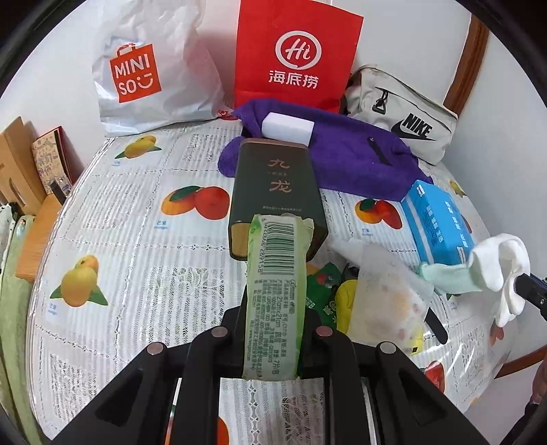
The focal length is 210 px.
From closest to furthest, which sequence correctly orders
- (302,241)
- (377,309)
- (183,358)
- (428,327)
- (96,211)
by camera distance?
(183,358), (302,241), (377,309), (428,327), (96,211)

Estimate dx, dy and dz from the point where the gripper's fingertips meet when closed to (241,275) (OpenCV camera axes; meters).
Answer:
(-0.027, 0.000, 0.065)

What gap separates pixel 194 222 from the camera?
22.0cm

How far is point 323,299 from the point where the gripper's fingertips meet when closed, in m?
0.081

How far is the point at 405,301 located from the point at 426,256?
11.3 centimetres

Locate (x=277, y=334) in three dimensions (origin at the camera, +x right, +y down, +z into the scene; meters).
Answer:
(0.003, 0.035, 0.071)

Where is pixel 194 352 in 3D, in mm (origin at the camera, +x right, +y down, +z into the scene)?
(-28, 42, 65)

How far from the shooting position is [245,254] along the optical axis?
0.639 ft

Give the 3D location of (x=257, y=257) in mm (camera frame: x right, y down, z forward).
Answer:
(-5, 8, 88)

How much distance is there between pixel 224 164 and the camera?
256mm

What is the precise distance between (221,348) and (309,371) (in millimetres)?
35

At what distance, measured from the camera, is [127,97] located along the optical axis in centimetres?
22.6

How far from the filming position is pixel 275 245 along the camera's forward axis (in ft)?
0.296

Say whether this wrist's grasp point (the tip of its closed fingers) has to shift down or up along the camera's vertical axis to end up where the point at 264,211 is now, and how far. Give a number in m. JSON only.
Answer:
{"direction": "up", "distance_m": 0.055}

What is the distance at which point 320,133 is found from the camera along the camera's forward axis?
367mm

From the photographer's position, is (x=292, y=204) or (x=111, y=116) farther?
(x=111, y=116)

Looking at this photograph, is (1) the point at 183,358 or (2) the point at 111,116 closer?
(1) the point at 183,358

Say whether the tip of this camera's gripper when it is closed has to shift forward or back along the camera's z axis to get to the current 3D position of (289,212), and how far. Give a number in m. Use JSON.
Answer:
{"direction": "forward", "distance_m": 0.032}

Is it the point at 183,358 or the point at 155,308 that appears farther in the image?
the point at 155,308

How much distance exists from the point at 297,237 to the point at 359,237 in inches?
7.00

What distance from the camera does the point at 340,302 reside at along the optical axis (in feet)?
0.543

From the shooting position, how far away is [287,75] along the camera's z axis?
31.6 cm

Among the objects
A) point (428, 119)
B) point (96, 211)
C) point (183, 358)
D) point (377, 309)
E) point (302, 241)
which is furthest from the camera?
point (428, 119)

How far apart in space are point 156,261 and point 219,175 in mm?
140

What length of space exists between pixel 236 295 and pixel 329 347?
0.126 m

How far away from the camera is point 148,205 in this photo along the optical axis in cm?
22.4

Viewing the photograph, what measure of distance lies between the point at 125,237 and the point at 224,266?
0.401ft
